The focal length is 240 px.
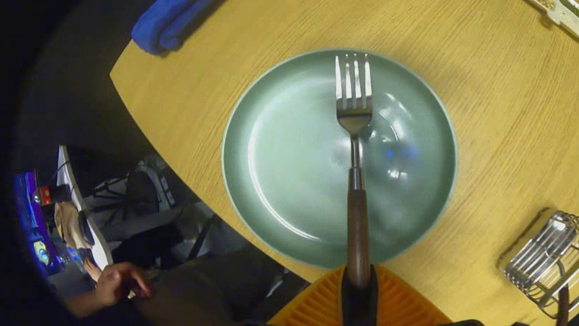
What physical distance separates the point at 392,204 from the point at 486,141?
0.378 ft

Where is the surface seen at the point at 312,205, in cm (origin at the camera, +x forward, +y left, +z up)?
(21.4, -2.1, -4.5)

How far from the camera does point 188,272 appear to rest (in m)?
0.36

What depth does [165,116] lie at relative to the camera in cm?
29.8

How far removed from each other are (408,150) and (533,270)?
0.640ft

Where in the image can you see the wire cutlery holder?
(561,260)

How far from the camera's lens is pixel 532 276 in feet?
0.35

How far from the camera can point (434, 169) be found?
168 mm

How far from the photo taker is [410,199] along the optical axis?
17.9 cm

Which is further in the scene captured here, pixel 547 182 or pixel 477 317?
pixel 477 317

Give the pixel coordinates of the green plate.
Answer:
(284,159)

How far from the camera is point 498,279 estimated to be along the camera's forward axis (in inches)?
5.77

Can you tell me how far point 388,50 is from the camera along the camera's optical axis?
195mm

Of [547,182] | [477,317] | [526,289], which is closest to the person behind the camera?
[526,289]

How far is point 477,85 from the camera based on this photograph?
16.2 centimetres

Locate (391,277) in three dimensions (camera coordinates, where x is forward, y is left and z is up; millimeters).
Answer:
(108, -53, -74)

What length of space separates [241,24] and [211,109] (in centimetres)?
13.5

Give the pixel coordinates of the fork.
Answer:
(353, 145)

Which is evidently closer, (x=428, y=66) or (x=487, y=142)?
(x=487, y=142)

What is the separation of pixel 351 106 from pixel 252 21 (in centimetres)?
20.5
